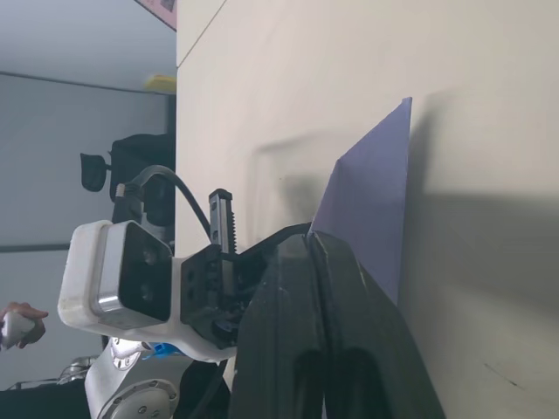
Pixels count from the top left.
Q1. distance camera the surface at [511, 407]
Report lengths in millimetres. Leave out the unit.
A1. 104

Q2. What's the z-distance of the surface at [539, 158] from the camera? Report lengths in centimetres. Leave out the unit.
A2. 10

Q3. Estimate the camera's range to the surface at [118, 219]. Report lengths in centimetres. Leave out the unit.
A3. 18

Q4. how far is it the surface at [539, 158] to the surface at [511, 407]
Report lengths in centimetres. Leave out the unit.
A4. 8

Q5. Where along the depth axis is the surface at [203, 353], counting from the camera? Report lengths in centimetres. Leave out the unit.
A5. 19

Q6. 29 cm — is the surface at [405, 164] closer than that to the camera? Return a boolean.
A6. true

